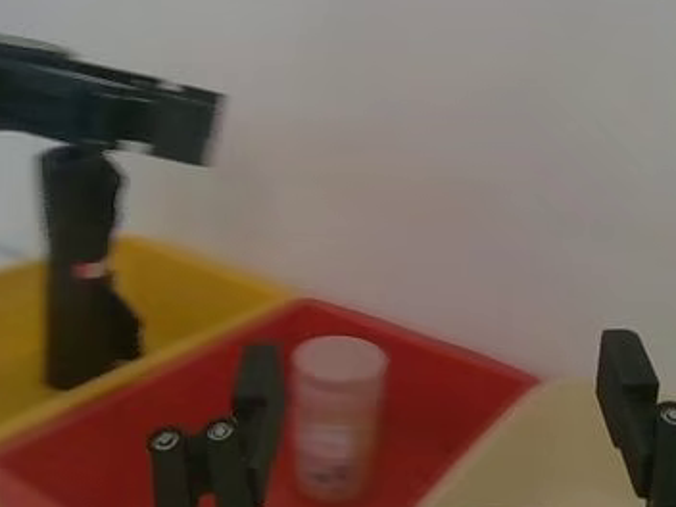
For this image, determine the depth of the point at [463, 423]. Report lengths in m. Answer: Approximately 0.468 m.
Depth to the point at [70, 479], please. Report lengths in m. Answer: Approximately 0.388 m.
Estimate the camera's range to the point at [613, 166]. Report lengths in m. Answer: Approximately 0.403 m.
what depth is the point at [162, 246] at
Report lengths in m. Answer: Approximately 0.601 m.
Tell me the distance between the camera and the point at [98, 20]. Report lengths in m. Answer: Approximately 0.612 m.
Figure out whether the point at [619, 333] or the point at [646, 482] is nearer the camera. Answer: The point at [646, 482].
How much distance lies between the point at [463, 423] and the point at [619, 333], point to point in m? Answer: Approximately 0.312 m.
